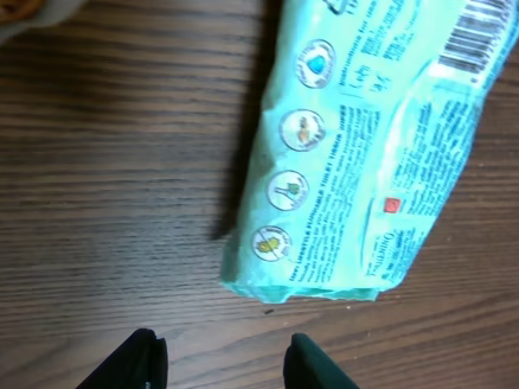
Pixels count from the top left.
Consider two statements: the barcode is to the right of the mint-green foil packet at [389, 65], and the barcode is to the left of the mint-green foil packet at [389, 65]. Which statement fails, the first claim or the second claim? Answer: The second claim.
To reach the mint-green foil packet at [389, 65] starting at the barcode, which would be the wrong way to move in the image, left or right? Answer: Right.
